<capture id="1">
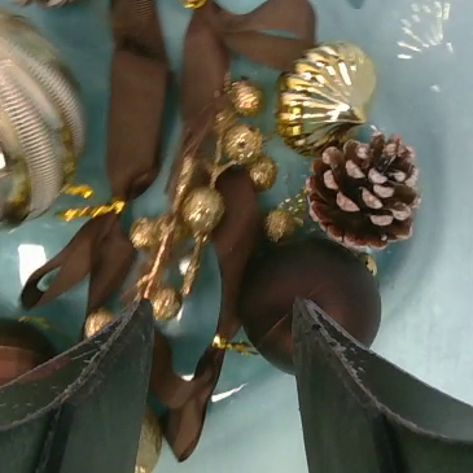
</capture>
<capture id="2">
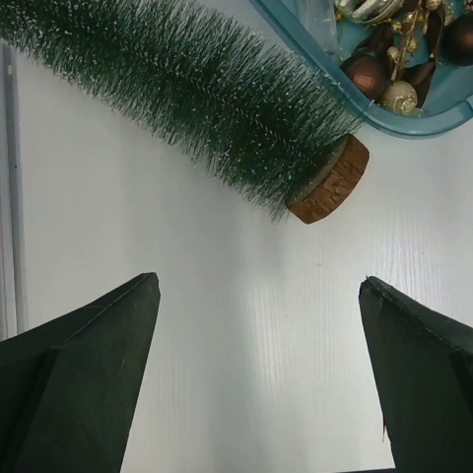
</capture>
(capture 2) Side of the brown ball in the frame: right.
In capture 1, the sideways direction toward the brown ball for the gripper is right.
